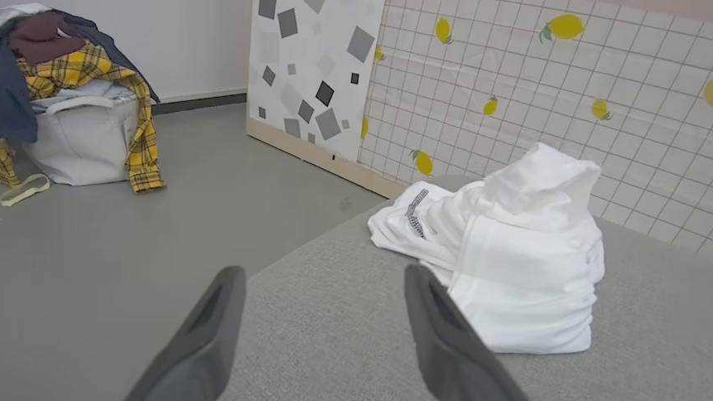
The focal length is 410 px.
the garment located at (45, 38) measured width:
150 mm
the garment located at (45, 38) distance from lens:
995 mm
